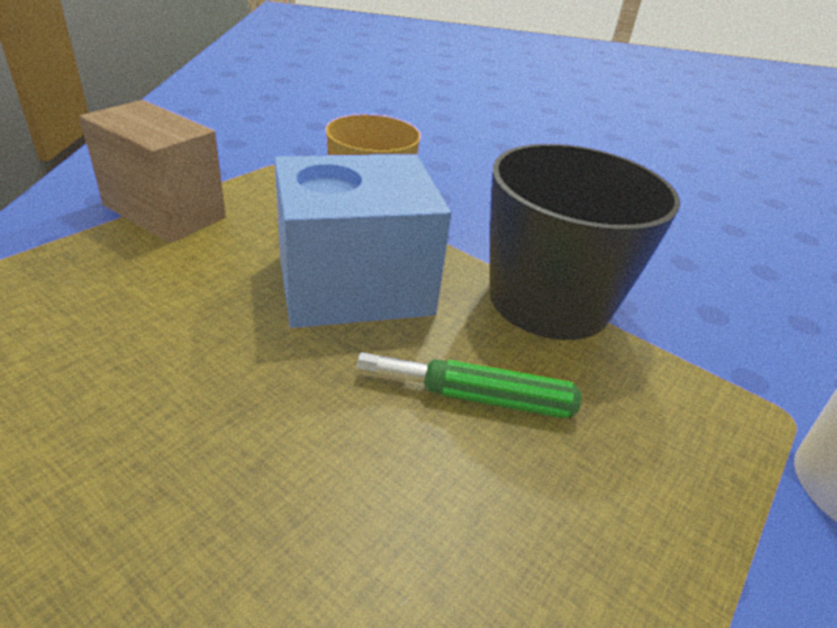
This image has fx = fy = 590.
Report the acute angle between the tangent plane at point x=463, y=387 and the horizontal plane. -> 68 degrees
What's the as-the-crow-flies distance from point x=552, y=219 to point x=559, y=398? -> 0.09 m
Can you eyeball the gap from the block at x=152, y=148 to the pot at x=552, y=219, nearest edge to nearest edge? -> 0.18 m
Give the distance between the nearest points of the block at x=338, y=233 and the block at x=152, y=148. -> 0.06 m
